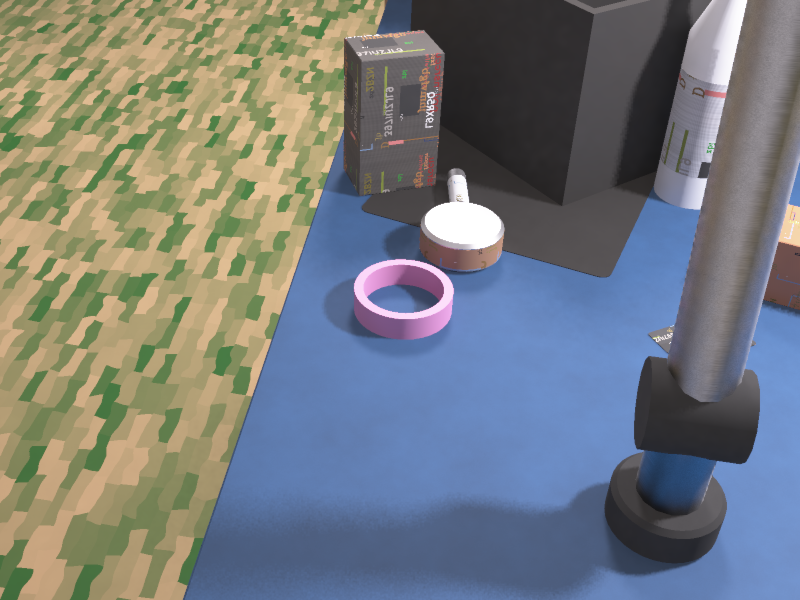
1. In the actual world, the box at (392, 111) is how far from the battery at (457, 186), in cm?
11.0
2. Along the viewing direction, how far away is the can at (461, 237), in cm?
95.3
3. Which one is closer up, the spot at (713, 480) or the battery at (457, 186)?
spot at (713, 480)
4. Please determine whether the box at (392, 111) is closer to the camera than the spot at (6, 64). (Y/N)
Y.
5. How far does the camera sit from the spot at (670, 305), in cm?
93.8
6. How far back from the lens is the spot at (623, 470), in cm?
71.6
